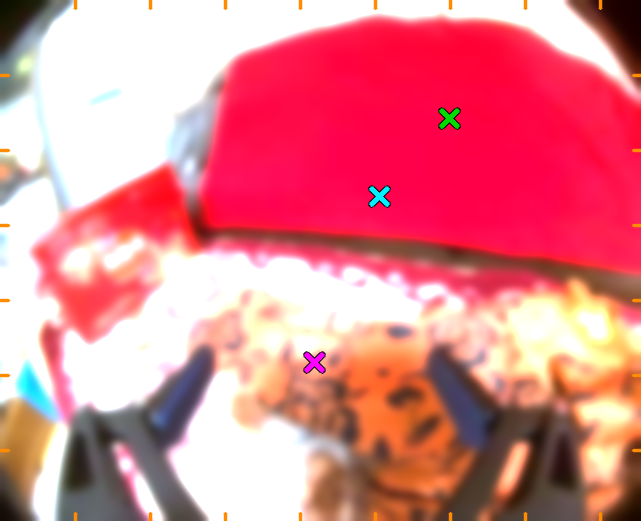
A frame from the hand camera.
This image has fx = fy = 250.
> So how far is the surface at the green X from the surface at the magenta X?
40.3 centimeters.
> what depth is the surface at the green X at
29.7 centimeters.
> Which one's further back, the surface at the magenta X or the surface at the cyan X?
The surface at the cyan X.
